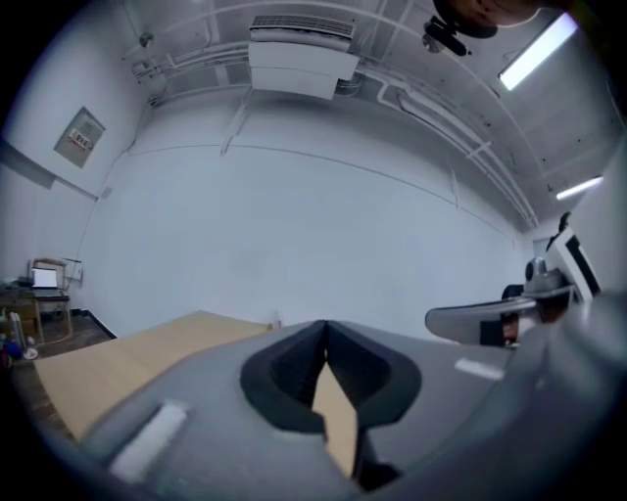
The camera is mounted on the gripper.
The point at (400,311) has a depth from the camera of 1001 mm.
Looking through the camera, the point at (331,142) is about 1155 mm away.
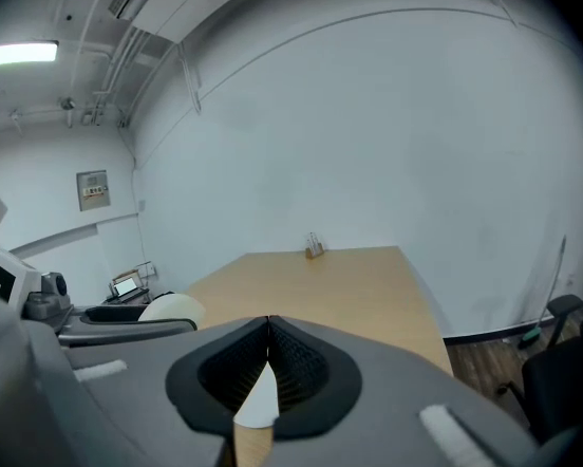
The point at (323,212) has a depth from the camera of 837 mm.
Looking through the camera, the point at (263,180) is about 921 mm away.
